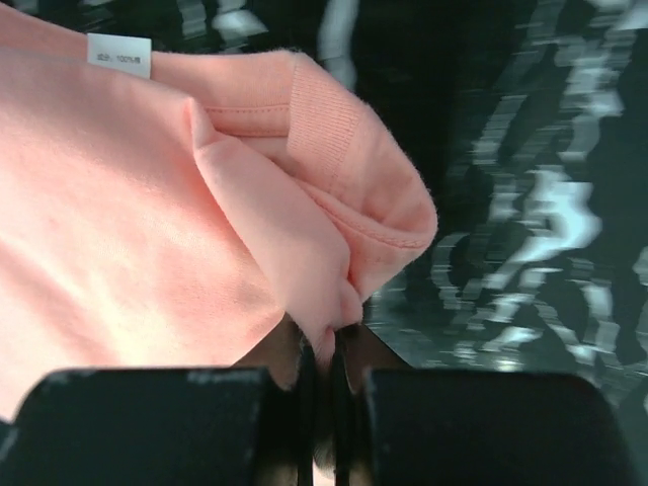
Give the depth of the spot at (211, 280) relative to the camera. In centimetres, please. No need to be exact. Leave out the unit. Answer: 15
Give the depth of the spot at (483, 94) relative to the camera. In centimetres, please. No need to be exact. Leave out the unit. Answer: 15
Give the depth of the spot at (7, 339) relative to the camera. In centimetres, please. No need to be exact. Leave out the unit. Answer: 18
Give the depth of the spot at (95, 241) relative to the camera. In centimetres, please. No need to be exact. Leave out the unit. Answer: 15
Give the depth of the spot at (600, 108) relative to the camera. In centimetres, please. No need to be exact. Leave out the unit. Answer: 14
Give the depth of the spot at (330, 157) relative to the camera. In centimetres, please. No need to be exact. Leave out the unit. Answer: 13
